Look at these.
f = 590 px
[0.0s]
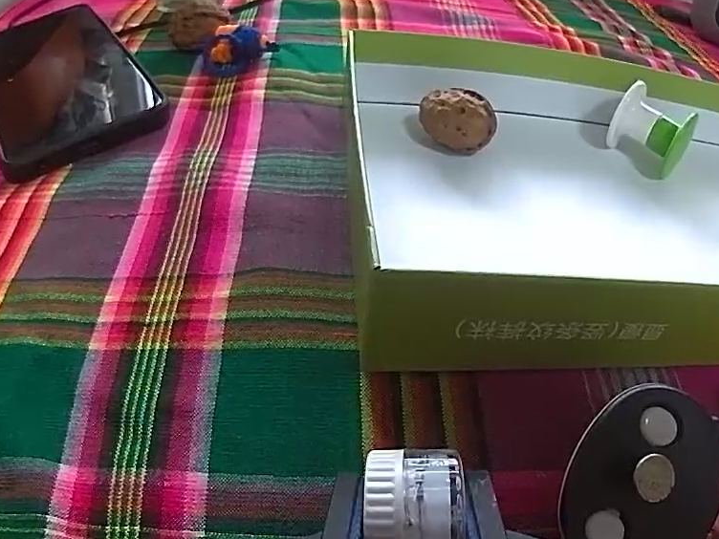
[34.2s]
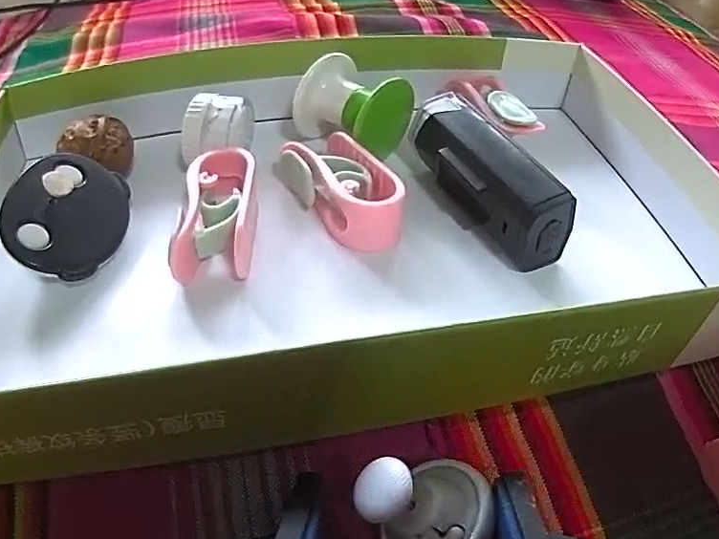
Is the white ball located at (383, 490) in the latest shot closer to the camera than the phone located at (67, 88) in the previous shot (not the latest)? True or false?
True

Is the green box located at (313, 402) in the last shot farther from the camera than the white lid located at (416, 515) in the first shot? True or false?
True

